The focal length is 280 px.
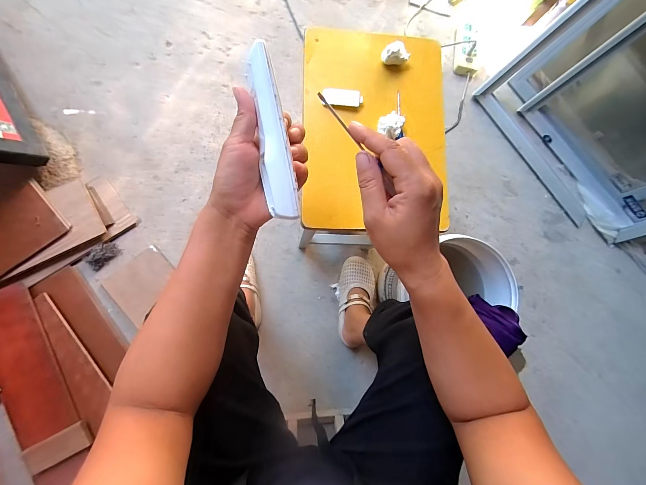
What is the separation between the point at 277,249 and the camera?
2.734ft

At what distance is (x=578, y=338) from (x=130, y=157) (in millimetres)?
1496

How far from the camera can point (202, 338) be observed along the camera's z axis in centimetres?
27.6

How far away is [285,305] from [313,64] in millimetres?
602

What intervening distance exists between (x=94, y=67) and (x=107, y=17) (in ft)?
0.538

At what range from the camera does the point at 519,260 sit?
3.004 feet

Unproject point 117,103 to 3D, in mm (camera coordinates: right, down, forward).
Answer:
(-611, -414, 834)

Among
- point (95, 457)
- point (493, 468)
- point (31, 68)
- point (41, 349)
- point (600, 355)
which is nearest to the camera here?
point (95, 457)

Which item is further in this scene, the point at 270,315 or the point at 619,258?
the point at 619,258

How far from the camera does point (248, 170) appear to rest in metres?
0.276

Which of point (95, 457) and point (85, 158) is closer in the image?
point (95, 457)

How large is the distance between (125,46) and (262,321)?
0.927 meters

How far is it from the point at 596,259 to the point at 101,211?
60.82 inches

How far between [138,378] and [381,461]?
0.352m

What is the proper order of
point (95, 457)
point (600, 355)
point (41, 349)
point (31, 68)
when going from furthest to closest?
point (600, 355) > point (31, 68) > point (41, 349) > point (95, 457)

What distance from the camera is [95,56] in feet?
2.733

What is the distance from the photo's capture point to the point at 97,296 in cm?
76.5

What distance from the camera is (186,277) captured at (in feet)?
0.896

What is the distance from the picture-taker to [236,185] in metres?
0.269

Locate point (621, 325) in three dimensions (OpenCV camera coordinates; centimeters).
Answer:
(99.5, 27.7, 93.5)

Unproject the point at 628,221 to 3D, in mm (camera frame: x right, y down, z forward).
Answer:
(980, -67, 899)

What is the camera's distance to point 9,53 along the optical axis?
0.794 m

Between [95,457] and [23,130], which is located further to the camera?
[23,130]
